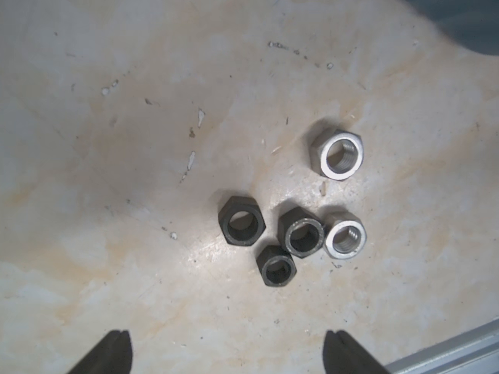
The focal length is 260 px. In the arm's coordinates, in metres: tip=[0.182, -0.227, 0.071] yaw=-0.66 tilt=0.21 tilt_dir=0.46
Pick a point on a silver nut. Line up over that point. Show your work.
Silver nut: pixel (334, 164)
Where the gripper would land: (210, 251)
Offset right in the picture ≈ 0.070 m
Offset up in the picture ≈ 0.049 m
Picture right, in the arm's axes = (cos(yaw), sin(yaw)) = (cos(-0.66), sin(-0.66)) = (0.790, -0.613)
Picture up, in the arm's axes = (-sin(yaw), cos(yaw)) = (0.613, 0.790)
Move = offset right * picture right + offset up * picture up = 0.070 * (0.790, -0.613) + 0.049 * (0.613, 0.790) = (0.085, -0.004) m
New position = tip + move = (0.182, -0.227) + (0.085, -0.004) = (0.267, -0.231) m
Distance to move = sqrt(0.085^2 + (-0.004)^2) = 0.085 m
Lined up already (within 0.02 m)? 0.085 >= 0.02, so no
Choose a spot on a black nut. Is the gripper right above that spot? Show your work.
Black nut: pixel (243, 230)
Where the gripper would land: (210, 251)
Offset right in the picture ≈ 0.019 m
Offset up in the picture ≈ 0.013 m
Picture right, in the arm's axes = (cos(yaw), sin(yaw)) = (cos(-0.66), sin(-0.66)) = (0.790, -0.613)
Picture up, in the arm's axes = (-sin(yaw), cos(yaw)) = (0.613, 0.790)
Move = offset right * picture right + offset up * picture up = 0.019 * (0.790, -0.613) + 0.013 * (0.613, 0.790) = (0.023, -0.001) m
New position = tip + move = (0.182, -0.227) + (0.023, -0.001) = (0.205, -0.228) m
Distance to move = sqrt(0.023^2 + (-0.001)^2) = 0.023 m
Lined up (within 0.02 m)? 0.023 >= 0.02, so no
